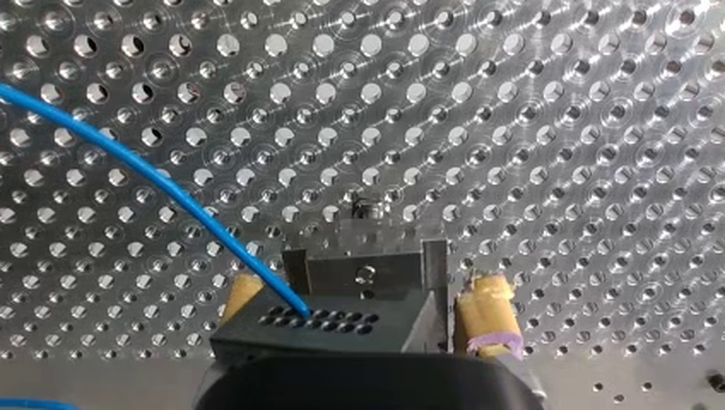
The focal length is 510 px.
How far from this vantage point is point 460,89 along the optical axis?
0.237m

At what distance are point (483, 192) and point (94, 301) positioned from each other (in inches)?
8.61

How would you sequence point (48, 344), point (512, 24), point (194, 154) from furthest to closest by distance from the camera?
point (48, 344), point (194, 154), point (512, 24)

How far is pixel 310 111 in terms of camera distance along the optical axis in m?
0.243

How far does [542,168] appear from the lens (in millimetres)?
255

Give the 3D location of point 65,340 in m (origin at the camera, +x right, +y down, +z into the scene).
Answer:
(-0.169, 0.069, 0.292)

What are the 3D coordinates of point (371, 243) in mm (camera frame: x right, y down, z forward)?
(2, 6, 136)

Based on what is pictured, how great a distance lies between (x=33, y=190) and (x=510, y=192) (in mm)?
239

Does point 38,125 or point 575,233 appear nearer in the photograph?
point 38,125

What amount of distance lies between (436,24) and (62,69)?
0.167m

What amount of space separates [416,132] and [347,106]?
0.035 meters

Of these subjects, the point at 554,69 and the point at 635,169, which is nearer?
the point at 554,69

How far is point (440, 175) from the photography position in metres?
0.257

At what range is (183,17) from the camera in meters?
0.222

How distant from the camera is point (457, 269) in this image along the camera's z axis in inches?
11.02

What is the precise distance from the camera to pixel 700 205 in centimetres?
26.3

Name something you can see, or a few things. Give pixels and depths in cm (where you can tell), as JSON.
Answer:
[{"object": "holder", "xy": [363, 275], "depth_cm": 13.5}, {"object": "connector", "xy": [325, 328]}]

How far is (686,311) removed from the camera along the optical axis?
0.292 metres
